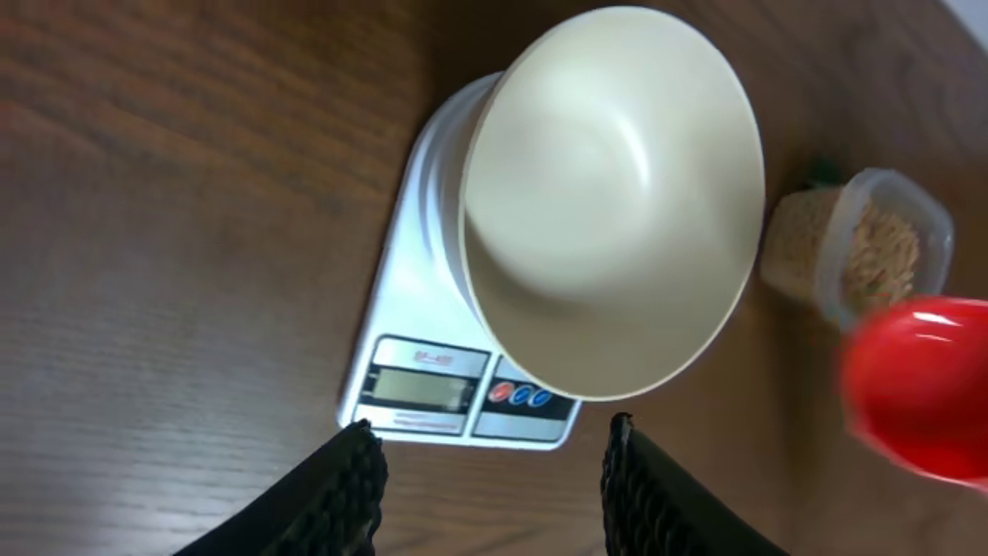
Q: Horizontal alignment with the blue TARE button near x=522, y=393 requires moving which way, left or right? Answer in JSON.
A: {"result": "right"}
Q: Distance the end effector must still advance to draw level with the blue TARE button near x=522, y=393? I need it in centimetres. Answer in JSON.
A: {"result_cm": 17.4}
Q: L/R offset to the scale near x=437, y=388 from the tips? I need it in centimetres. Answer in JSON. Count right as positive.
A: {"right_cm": -3.3}
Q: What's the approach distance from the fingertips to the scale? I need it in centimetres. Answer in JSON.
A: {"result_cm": 15.4}
